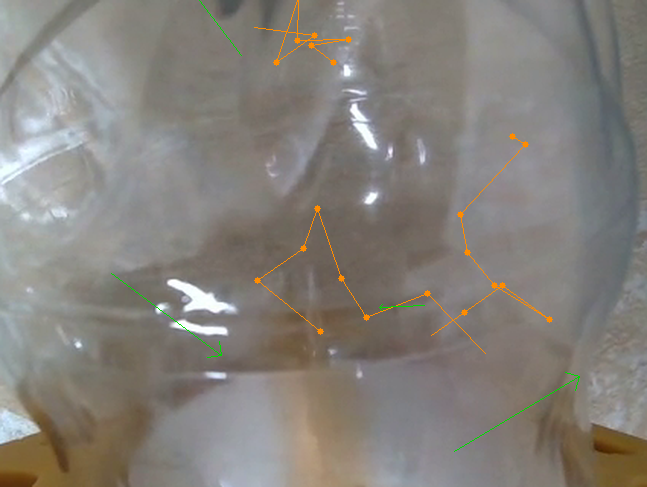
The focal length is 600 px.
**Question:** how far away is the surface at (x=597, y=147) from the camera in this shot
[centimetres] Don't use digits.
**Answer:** nine centimetres

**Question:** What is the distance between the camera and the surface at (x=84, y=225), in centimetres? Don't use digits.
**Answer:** nine centimetres

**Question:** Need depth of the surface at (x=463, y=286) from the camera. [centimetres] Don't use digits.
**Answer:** nine centimetres

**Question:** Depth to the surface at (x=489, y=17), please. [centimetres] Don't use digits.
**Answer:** nine centimetres

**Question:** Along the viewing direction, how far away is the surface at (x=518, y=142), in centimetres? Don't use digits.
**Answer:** nine centimetres

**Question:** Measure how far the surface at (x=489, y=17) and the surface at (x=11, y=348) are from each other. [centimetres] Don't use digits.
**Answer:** nine centimetres

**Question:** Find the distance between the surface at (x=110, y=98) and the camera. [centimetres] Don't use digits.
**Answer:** eight centimetres

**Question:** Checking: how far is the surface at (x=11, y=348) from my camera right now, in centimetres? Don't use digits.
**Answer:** nine centimetres

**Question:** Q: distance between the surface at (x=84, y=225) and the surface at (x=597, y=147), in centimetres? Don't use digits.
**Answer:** eight centimetres

